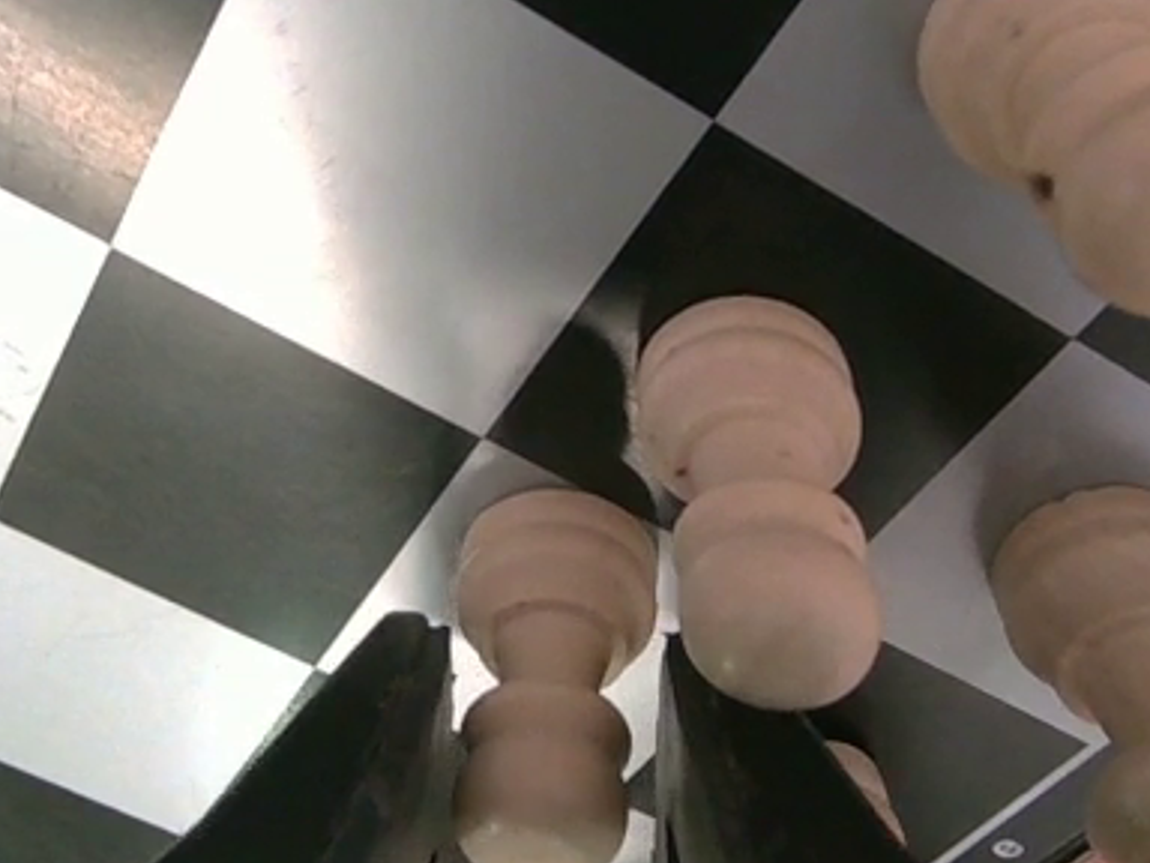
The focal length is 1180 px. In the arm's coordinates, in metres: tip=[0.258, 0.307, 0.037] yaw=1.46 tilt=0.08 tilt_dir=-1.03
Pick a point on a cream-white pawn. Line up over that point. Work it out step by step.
Cream-white pawn: at (1079, 79)
Going straight down, the gripper lands at: (565, 681)
Error right in the image ≈ 0.026 m
Error up in the image ≈ 0.055 m
Image right, in the arm's axes = (cos(yaw), sin(yaw)) = (cos(1.46), sin(1.46)) = (0.111, 0.994)
Image up, in the arm's axes = (-sin(yaw), cos(yaw)) = (-0.994, 0.111)
Move = error right · image right + error up · image up = 0.026 · (0.111, 0.994) + 0.055 · (-0.994, 0.111) = (-0.052, 0.032) m
New position = tip + move = (0.258, 0.307) + (-0.052, 0.032) = (0.206, 0.339) m
Length of the move = √((-0.052)² + 0.032²) = 0.061 m
Lined up already (within 0.02 m)? 0.061 ≥ 0.02, so no
